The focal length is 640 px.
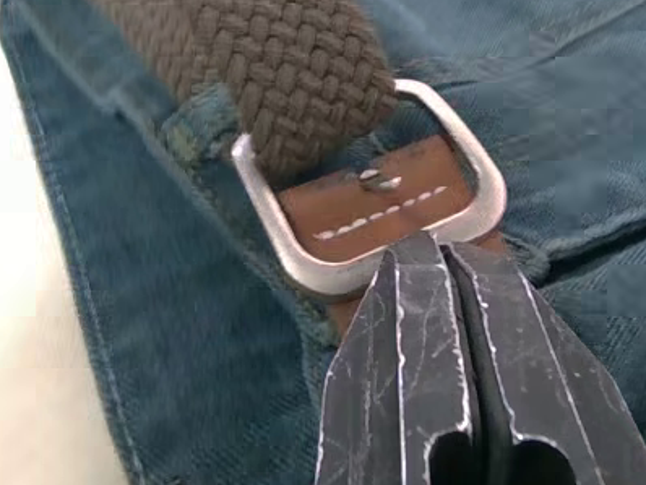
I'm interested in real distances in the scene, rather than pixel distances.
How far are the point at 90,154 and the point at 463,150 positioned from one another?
9.6 centimetres

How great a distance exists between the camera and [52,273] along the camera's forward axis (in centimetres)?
14.5

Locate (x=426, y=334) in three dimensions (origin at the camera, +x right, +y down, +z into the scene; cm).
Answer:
(1.1, 1.0, 6.7)

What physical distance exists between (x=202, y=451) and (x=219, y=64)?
70 mm

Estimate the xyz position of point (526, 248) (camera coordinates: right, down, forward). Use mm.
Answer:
(40, 1, 122)

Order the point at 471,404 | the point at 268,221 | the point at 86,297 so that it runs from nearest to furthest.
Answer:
the point at 471,404, the point at 268,221, the point at 86,297

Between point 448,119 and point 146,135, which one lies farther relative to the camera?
point 146,135

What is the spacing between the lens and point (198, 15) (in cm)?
11.9

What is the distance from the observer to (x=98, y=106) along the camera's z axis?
0.169 meters

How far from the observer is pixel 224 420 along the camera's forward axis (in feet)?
0.392

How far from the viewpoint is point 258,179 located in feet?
0.381

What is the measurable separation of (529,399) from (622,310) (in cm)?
5.3

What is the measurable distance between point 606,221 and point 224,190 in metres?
0.077

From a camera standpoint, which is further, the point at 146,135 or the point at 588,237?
the point at 146,135

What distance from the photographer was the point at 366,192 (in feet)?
0.369

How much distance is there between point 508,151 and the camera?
5.59 inches

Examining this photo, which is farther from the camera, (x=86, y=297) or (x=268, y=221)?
(x=86, y=297)

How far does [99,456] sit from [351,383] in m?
0.071

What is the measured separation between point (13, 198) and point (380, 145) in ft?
0.308

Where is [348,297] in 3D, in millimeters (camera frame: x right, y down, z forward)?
(4, 9, 104)

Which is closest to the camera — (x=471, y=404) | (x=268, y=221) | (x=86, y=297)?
(x=471, y=404)

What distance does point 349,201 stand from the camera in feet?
0.368

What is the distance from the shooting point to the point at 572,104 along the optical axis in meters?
0.150
